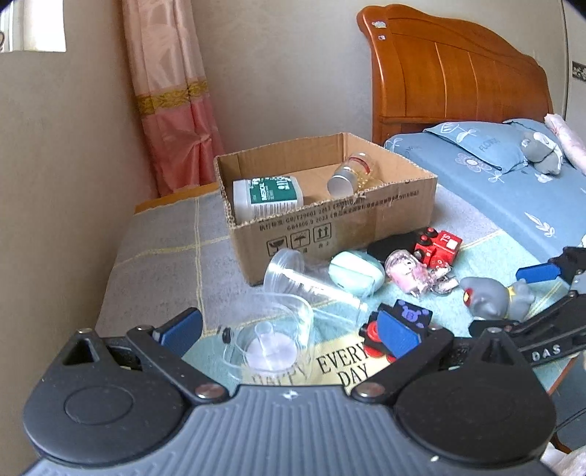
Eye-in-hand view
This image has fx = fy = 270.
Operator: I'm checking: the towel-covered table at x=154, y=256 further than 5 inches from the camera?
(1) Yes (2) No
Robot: (1)
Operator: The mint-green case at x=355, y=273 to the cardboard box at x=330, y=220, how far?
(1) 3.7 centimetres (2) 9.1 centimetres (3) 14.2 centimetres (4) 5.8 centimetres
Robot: (4)
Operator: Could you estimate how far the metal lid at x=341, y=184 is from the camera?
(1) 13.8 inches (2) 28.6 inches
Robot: (1)
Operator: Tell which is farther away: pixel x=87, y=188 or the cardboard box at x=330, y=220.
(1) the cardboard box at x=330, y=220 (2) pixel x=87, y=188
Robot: (2)
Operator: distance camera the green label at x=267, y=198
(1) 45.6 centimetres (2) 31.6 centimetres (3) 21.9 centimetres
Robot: (2)
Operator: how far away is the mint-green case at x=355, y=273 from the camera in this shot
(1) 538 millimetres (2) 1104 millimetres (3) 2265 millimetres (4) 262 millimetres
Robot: (4)
